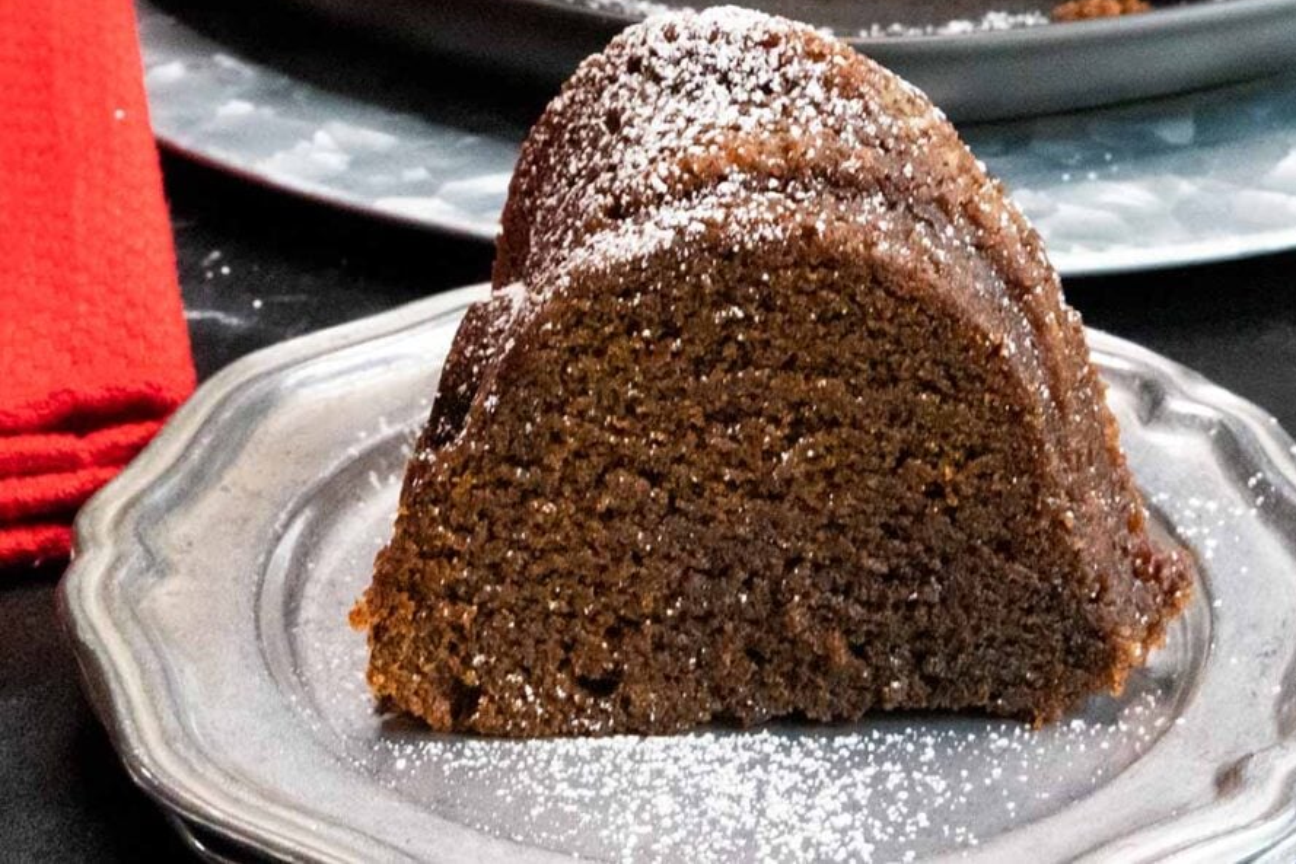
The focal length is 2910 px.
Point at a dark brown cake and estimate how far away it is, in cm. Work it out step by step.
Position in the image: (761, 421)
Edge pixels: (427, 427), (1114, 427)
Apparent span = 1114 − 427 = 687 px
True span ≈ 7.9 cm
Depth = focal length × true span / apparent span = 2910 × 7.9 / 687 = 33.5 cm
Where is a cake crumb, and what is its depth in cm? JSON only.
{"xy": [1102, 3], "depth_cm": 49.3}
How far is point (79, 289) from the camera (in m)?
0.391
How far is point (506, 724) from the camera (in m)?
0.336
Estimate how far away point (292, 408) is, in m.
0.370
